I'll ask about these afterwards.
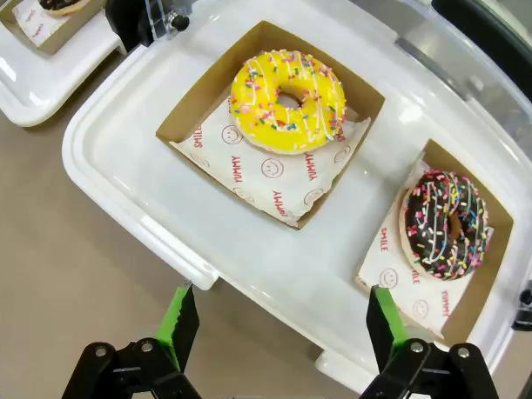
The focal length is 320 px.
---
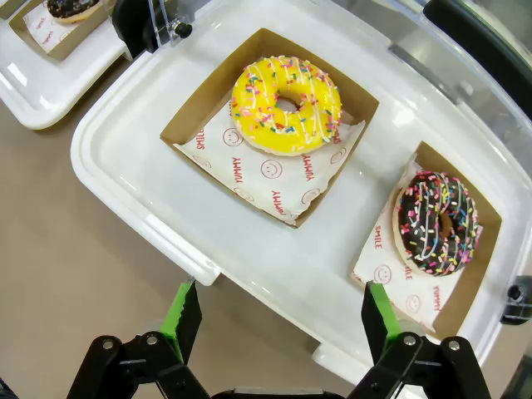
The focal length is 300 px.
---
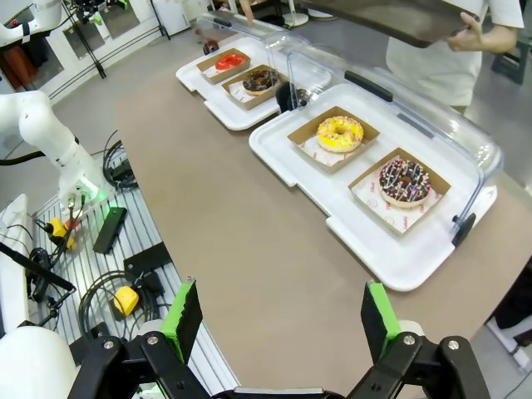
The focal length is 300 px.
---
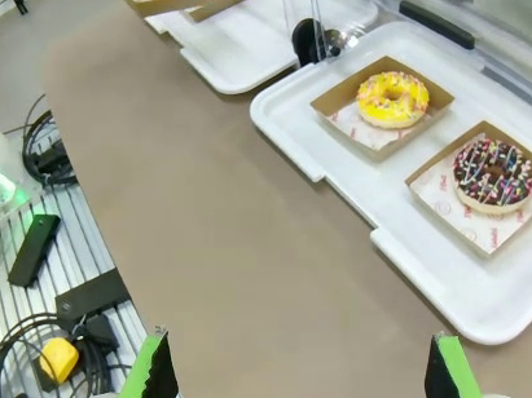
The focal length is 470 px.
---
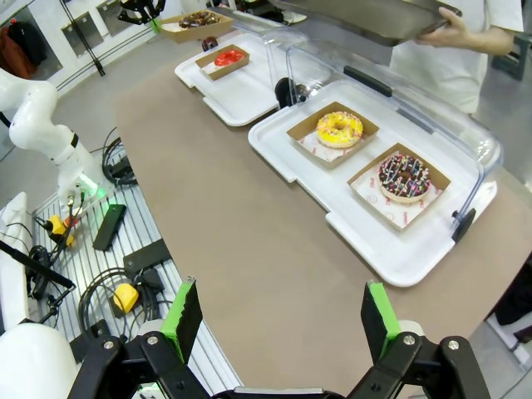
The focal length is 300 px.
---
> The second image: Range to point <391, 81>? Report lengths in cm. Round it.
Its depth is about 28 cm.
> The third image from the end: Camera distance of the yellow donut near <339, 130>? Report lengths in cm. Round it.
59 cm from the camera.
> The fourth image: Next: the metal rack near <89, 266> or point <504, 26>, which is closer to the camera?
Point <504, 26>.
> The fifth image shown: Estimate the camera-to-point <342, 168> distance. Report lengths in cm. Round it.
Roughly 56 cm.
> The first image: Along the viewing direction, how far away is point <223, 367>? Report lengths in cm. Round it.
23 cm from the camera.
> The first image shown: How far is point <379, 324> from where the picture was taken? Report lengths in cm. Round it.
Its depth is about 11 cm.
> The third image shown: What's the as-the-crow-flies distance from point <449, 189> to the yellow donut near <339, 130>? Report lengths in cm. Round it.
They're about 25 cm apart.
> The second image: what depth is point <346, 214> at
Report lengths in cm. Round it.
It's roughly 26 cm from the lens.
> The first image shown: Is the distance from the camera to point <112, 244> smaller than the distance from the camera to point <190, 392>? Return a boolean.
false
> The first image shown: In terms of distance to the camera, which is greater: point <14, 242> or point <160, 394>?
point <14, 242>
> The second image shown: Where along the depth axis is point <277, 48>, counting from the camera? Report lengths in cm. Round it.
Looks like 26 cm.
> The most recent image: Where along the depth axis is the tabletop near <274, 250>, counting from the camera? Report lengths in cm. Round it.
Roughly 50 cm from the viewpoint.
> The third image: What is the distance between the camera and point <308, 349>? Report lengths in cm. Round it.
Its depth is about 40 cm.
